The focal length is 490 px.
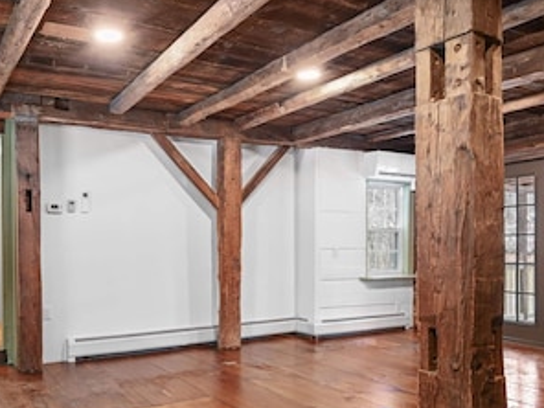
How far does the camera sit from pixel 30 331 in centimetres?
396

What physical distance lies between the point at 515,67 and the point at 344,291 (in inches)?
126

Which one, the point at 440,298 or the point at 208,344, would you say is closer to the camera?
the point at 440,298

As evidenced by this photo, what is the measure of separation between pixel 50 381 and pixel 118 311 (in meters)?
1.07

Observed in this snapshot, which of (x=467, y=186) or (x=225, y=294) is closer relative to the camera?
(x=467, y=186)

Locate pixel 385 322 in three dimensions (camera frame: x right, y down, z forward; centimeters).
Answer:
(136, 153, 647)

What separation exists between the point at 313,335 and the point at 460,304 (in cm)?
425

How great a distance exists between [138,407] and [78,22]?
252 centimetres

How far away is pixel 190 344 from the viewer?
5123 millimetres

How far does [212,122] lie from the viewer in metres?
5.13

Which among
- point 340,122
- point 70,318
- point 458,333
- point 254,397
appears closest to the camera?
point 458,333

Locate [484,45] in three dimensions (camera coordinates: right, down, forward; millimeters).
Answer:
(650, -498, 1732)

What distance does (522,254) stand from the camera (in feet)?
19.8

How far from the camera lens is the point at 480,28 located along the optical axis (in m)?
1.71

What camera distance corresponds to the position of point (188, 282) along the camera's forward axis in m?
5.19

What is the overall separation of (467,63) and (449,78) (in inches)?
2.7

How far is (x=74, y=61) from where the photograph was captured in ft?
11.0

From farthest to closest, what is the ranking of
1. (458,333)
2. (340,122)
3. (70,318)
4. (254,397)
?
(340,122)
(70,318)
(254,397)
(458,333)

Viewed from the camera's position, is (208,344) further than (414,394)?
Yes

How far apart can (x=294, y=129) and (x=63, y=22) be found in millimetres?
3416

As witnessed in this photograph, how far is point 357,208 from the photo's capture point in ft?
20.7

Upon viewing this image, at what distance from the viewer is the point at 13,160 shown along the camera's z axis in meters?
4.03

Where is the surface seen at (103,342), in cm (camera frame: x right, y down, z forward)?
(-167, 136, 453)
